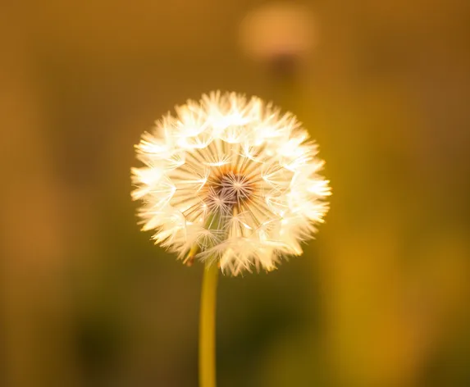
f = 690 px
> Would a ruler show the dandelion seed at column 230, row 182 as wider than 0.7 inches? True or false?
True
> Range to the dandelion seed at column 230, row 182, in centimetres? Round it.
15 centimetres
